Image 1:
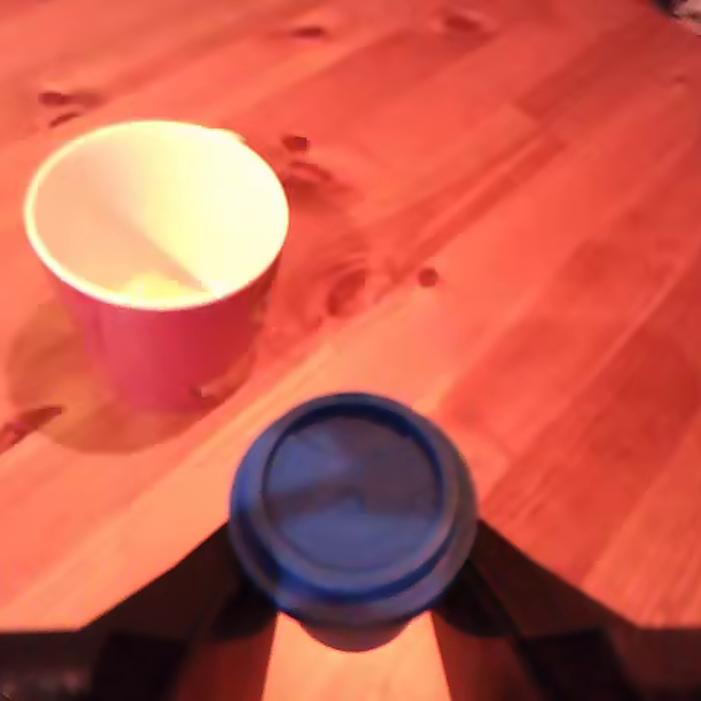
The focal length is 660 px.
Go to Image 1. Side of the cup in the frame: left.
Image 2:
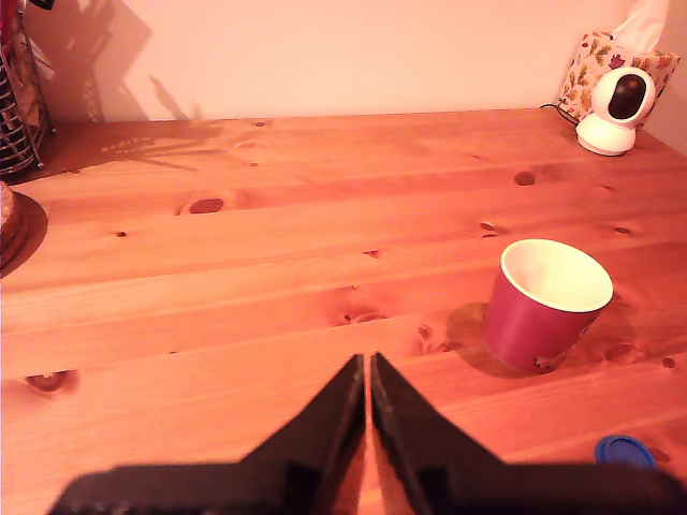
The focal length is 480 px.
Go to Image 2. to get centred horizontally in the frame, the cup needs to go left.
